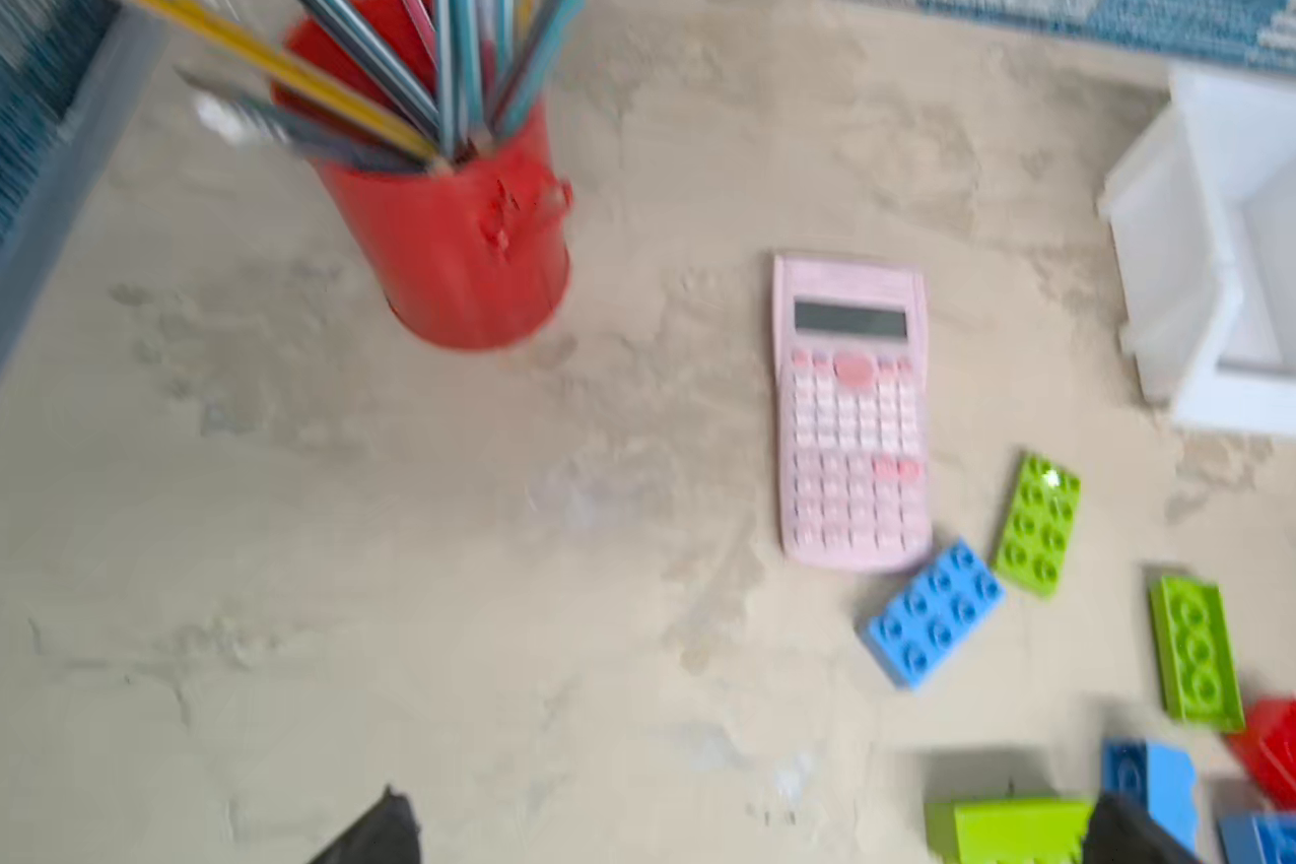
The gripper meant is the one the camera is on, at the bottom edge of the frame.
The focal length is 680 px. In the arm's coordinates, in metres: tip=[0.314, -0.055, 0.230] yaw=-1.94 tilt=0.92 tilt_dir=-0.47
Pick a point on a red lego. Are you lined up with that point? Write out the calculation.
Red lego: pixel (1286, 751)
Going straight down, the gripper lands at: (670, 798)
Error right in the image: about 0.275 m
Error up in the image: about 0.015 m
Image right, in the arm's axes = (cos(yaw), sin(yaw)) = (cos(-1.94), sin(-1.94)) = (-0.361, -0.933)
Image up, in the arm's axes = (-sin(yaw), cos(yaw)) = (0.933, -0.361)
Move = error right * image right + error up * image up = 0.275 * (-0.361, -0.933) + 0.015 * (0.933, -0.361) = (-0.085, -0.262) m
New position = tip + move = (0.314, -0.055) + (-0.085, -0.262) = (0.229, -0.317) m
Distance to move = sqrt((-0.085)^2 + (-0.262)^2) = 0.275 m
Lined up (within 0.02 m)? 0.275 >= 0.02, so no
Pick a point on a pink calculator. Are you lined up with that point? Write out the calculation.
Pink calculator: pixel (845, 308)
Going straight down, the gripper lands at: (670, 798)
Error right in the image: about 0.081 m
Error up in the image: about 0.216 m
Image right, in the arm's axes = (cos(yaw), sin(yaw)) = (cos(-1.94), sin(-1.94)) = (-0.361, -0.933)
Image up, in the arm's axes = (-sin(yaw), cos(yaw)) = (0.933, -0.361)
Move = error right * image right + error up * image up = 0.081 * (-0.361, -0.933) + 0.216 * (0.933, -0.361) = (0.172, -0.154) m
New position = tip + move = (0.314, -0.055) + (0.172, -0.154) = (0.486, -0.209) m
Distance to move = sqrt(0.172^2 + (-0.154)^2) = 0.231 m
Lined up (within 0.02 m)? 0.231 >= 0.02, so no
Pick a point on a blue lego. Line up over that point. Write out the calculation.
Blue lego: pixel (941, 608)
Going straight down, the gripper lands at: (670, 798)
Error right in the image: about 0.117 m
Error up in the image: about 0.071 m
Image right, in the arm's axes = (cos(yaw), sin(yaw)) = (cos(-1.94), sin(-1.94)) = (-0.361, -0.933)
Image up, in the arm's axes = (-sin(yaw), cos(yaw)) = (0.933, -0.361)
Move = error right * image right + error up * image up = 0.117 * (-0.361, -0.933) + 0.071 * (0.933, -0.361) = (0.024, -0.135) m
New position = tip + move = (0.314, -0.055) + (0.024, -0.135) = (0.338, -0.190) m
Distance to move = sqrt(0.024^2 + (-0.135)^2) = 0.137 m
Already lined up (within 0.02 m)? 0.137 >= 0.02, so no
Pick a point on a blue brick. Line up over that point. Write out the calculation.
Blue brick: pixel (1144, 769)
Going straight down, the gripper lands at: (670, 798)
Error right in the image: about 0.202 m
Error up in the image: about 0.010 m
Image right, in the arm's axes = (cos(yaw), sin(yaw)) = (cos(-1.94), sin(-1.94)) = (-0.361, -0.933)
Image up, in the arm's axes = (-sin(yaw), cos(yaw)) = (0.933, -0.361)
Move = error right * image right + error up * image up = 0.202 * (-0.361, -0.933) + 0.010 * (0.933, -0.361) = (-0.064, -0.192) m
New position = tip + move = (0.314, -0.055) + (-0.064, -0.192) = (0.250, -0.247) m
Distance to move = sqrt((-0.064)^2 + (-0.192)^2) = 0.202 m
Already lined up (within 0.02 m)? 0.202 >= 0.02, so no
